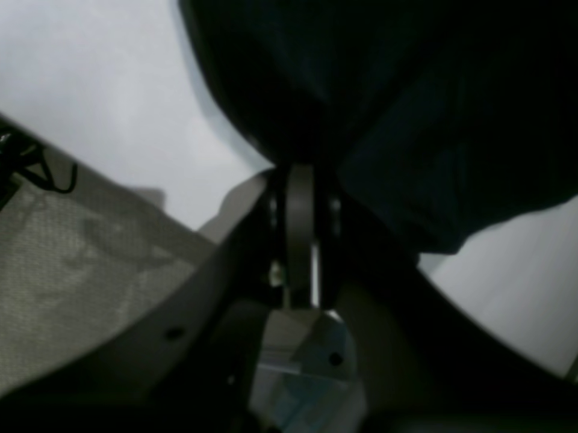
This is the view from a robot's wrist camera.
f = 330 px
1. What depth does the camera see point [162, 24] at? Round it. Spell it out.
Four inches.
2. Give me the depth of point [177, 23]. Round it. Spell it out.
Four inches.
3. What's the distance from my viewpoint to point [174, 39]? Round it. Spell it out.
Four inches.
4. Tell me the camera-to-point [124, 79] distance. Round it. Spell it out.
Four inches.
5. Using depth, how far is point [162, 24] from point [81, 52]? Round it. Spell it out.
One inch.
